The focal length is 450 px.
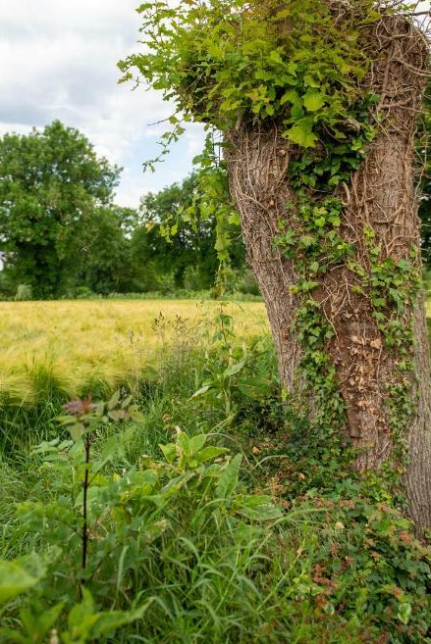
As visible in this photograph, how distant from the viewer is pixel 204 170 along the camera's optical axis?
3465mm

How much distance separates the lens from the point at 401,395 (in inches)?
117

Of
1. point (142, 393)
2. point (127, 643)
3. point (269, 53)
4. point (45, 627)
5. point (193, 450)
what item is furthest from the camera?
point (142, 393)

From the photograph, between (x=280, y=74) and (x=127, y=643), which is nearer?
(x=127, y=643)

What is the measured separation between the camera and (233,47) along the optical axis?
8.75 ft

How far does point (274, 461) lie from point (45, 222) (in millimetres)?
24859

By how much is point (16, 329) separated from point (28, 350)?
1.71 meters

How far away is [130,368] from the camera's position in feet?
13.1

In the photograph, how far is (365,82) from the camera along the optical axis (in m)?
2.79

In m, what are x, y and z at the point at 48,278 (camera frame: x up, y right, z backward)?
(2.64, -10.08, -26.42)

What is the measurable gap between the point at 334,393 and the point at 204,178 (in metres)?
1.87

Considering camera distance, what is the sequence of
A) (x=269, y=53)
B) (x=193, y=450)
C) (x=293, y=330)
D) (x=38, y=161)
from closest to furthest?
(x=193, y=450) → (x=269, y=53) → (x=293, y=330) → (x=38, y=161)

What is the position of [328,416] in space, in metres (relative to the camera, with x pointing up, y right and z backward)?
(-0.61, 0.74, -3.04)

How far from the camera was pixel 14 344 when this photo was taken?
448cm

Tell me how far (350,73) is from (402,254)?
3.98ft

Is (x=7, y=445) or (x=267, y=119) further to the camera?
(x=7, y=445)

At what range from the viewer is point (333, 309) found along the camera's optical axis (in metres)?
2.94

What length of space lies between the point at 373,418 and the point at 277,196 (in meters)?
1.58

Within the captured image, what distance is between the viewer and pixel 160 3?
2857 millimetres

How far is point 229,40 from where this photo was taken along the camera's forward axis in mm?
2684

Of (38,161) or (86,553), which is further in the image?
(38,161)

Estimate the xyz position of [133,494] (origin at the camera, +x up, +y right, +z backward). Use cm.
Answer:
(-67, -33, -182)

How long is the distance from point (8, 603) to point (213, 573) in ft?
2.31
